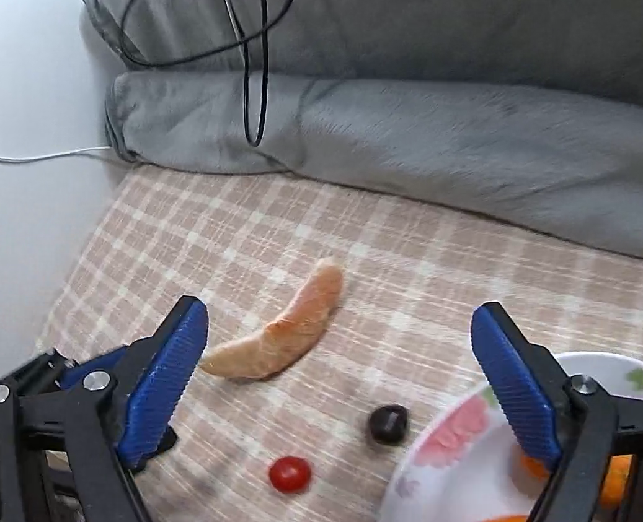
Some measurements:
What is the depth value of the surface at (172, 487)?
[1] 228 millimetres [2] 150 millimetres [3] 523 millimetres [4] 345 millimetres
-> [1] 228 millimetres
Which lies at a shorter distance from the camera: the plate seen at (431, 455) or the tomato seen at (290, 474)?
[1] the plate [2] the tomato
-> [1] the plate
Let me know the depth of the surface at (295, 416).
[1] 453 millimetres [2] 229 millimetres
-> [2] 229 millimetres
What distance separates the tomato seen at (290, 474) from the plate seen at (431, 455)?
[1] 80 millimetres [2] 165 millimetres
-> [1] 80 millimetres
Tell me how far it is between the surface at (459, 510) and the surface at (172, 487).
[1] 397 millimetres [2] 821 millimetres [3] 192 millimetres
-> [3] 192 millimetres
